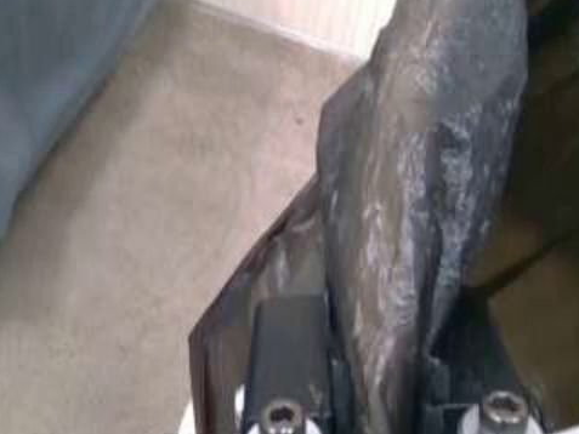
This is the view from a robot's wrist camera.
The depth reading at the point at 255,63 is 1.17 meters.
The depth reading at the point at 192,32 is 1.19 meters.
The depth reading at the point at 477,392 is 0.10 meters.
